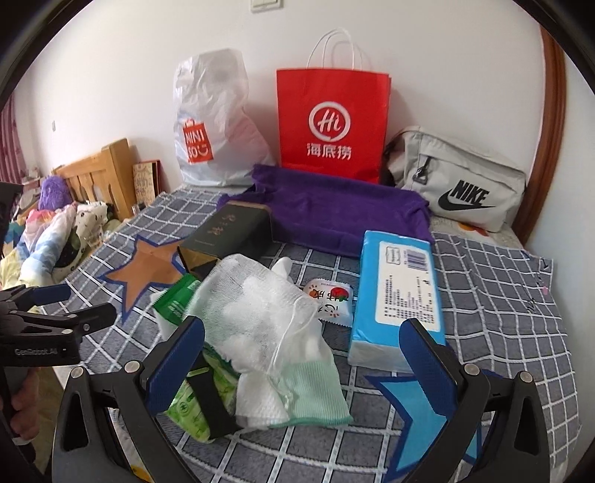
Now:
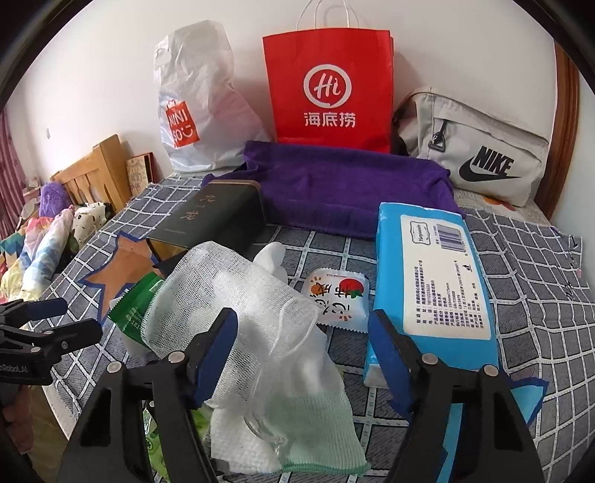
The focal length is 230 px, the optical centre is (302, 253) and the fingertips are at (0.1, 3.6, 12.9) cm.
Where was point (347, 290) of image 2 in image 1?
[336, 296]
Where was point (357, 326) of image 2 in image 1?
[343, 321]
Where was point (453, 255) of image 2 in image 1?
[416, 273]
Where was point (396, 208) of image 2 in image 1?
[377, 236]
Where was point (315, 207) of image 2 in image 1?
[315, 231]
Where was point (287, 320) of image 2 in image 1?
[298, 310]
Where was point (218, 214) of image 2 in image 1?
[239, 232]
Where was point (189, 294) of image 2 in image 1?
[223, 292]
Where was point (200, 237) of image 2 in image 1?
[226, 250]
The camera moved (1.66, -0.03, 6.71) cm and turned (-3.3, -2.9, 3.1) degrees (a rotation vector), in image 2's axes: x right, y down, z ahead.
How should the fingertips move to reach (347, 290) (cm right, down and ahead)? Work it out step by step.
In image 1: (336, 296)
Lens distortion: small
Corrected for the turn = (336, 296) rotated by (3.3, 2.9, -3.1) degrees = (350, 281)
Shift in y = 281 - 290 = -9 px, too small to triangulate
Estimated depth ~ 19.8 cm
Right of the camera ~ 4.0 cm
Down from the camera ~ 3.3 cm
From the fingertips = (right, down, depth) - fingertips = (4.0, 3.3, 19.8) - (0.1, 3.6, 12.9) = (3.9, -0.3, 6.9) cm
Between the fingers? no
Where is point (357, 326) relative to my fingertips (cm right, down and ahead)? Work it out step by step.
In image 1: (343, 321)
Lens distortion: small
Corrected for the turn = (343, 321) rotated by (3.3, 2.9, -3.1) degrees = (358, 305)
Shift in y = 305 - 326 = -21 px
Pixels from centre = 305 - 253 = 52 px
Depth = (focal length * move down - pixels from centre * move ahead) / shift = (230 * (-0.03) - 52 * 6.71) / (-21) = (-6.9 - 348.92) / (-21) = -355.82 / (-21) = 16.9 cm
Right of the camera ~ 4.3 cm
Down from the camera ~ 5.8 cm
From the fingertips = (right, down, depth) - fingertips = (4.3, 5.8, 16.9) - (0.1, 3.6, 12.9) = (4.2, 2.2, 4.0) cm
Between the fingers? no
